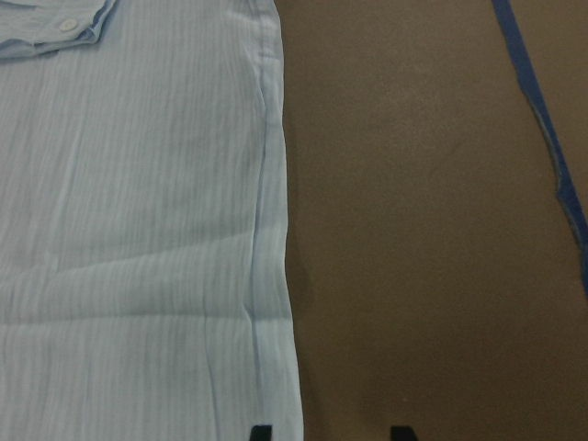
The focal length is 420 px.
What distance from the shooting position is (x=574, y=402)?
16.7 cm

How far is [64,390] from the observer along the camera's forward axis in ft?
0.655

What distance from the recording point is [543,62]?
0.760ft

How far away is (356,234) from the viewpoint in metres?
0.209

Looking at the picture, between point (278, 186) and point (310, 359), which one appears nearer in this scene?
point (310, 359)

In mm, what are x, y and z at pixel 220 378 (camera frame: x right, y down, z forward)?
(-34, 71, 190)

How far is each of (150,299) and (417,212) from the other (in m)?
0.138

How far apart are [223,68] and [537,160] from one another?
0.605 feet

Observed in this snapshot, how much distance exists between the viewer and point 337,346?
0.620 ft

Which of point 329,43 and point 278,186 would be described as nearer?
point 278,186

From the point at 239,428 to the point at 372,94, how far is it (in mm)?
184

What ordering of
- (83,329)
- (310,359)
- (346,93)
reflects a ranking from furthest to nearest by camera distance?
(346,93)
(83,329)
(310,359)

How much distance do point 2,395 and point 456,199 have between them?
23.9 cm

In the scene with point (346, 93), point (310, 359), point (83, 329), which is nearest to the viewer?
point (310, 359)

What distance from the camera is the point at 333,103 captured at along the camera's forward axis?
242mm

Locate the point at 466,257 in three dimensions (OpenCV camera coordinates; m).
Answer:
(0.079, 0.018, 0.196)

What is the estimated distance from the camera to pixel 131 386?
0.642 feet

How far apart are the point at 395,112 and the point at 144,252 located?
0.154 metres

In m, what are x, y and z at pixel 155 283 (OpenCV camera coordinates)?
(-0.070, 0.032, 0.212)

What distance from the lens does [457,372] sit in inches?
6.99

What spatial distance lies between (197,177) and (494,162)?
15.5 cm

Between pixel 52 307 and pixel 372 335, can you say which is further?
pixel 52 307

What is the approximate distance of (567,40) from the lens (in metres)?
0.235
